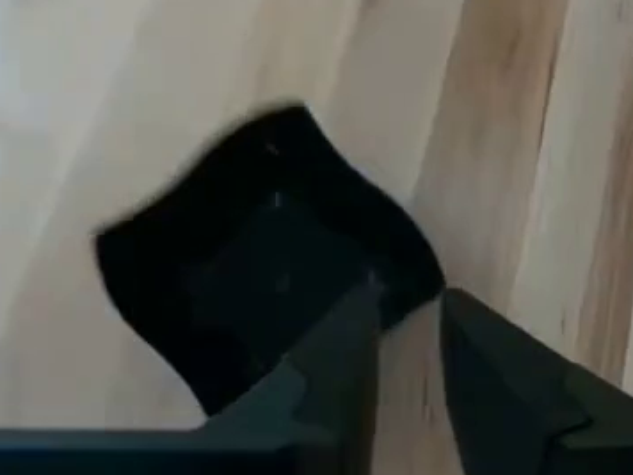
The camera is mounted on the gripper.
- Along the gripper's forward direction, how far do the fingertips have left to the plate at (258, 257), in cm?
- 9.7 centimetres
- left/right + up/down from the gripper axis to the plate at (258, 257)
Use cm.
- 4.9 centimetres left, then 2.9 centimetres down
